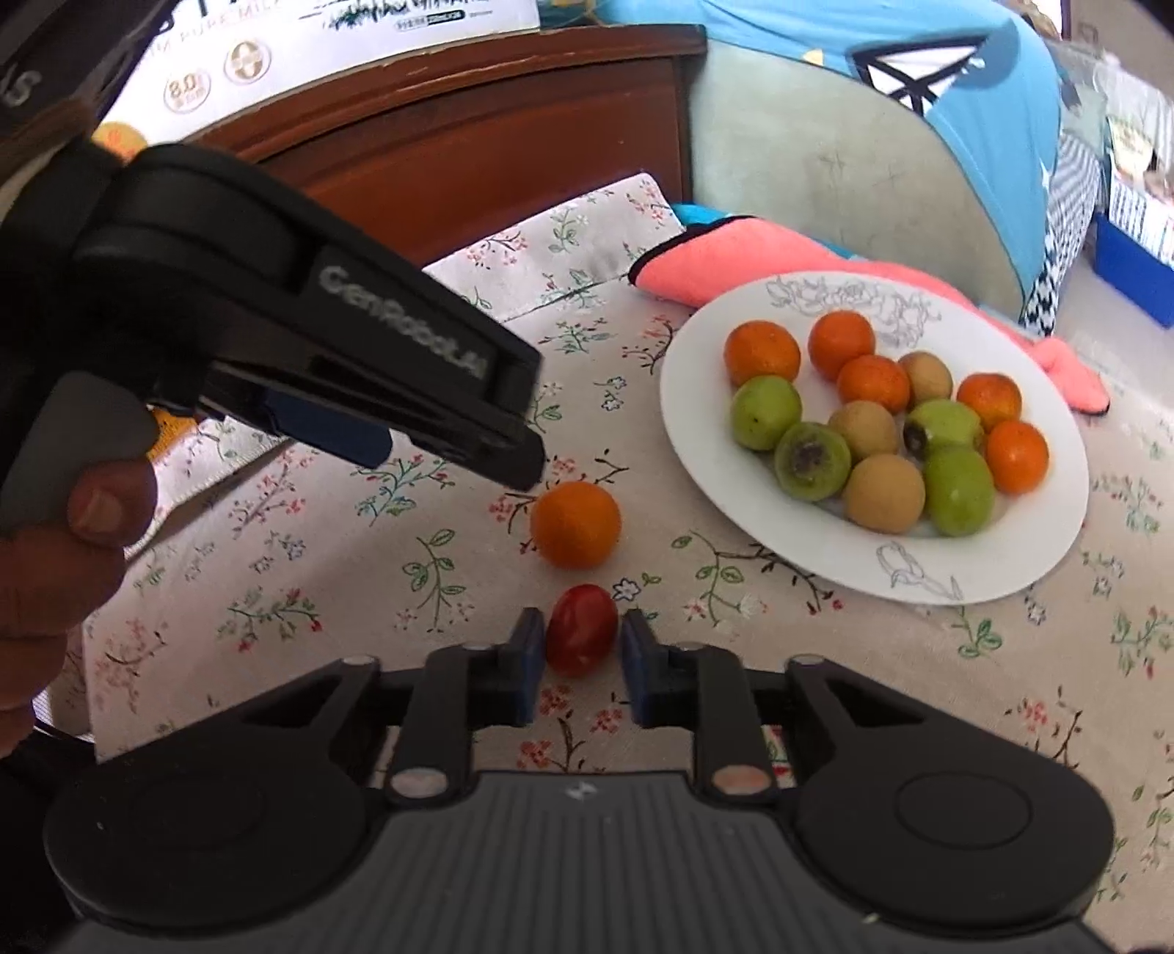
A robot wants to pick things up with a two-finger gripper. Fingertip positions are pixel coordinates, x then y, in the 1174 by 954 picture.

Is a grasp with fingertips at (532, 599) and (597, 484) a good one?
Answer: Yes

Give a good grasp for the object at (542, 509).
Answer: [[505, 557], [650, 523]]

